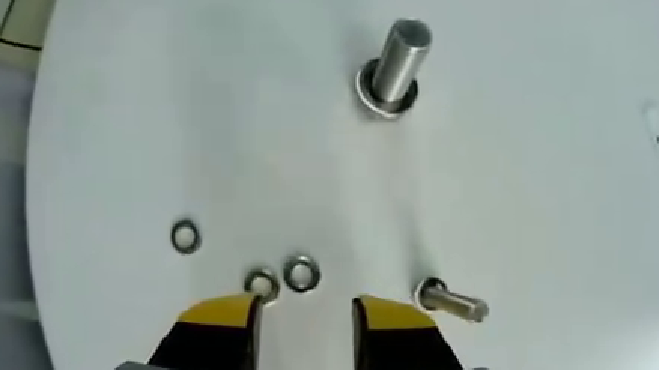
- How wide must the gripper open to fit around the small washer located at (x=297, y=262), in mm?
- Best guess: 19 millimeters.
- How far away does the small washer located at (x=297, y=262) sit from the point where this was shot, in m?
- Close to 0.160 meters.
